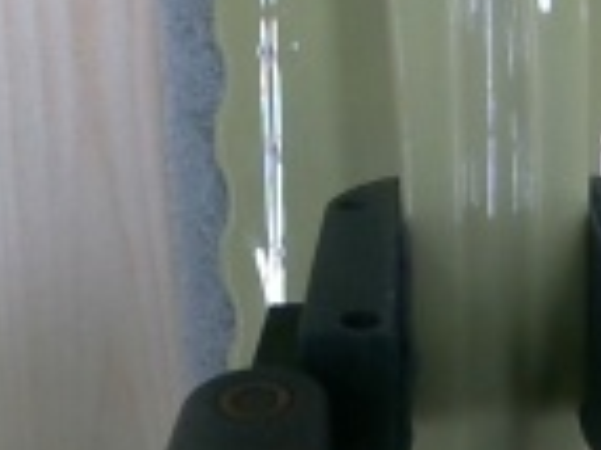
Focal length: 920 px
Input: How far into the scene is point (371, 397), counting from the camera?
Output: 7.7 cm
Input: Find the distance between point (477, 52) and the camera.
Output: 8.9 cm
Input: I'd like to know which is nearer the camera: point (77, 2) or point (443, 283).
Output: Point (443, 283)
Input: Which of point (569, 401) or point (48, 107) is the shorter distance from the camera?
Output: Point (569, 401)
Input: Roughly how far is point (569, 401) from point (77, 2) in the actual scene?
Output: 13.3 cm
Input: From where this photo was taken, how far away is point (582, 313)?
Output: 9.3 cm
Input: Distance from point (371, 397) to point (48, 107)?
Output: 13.4 cm
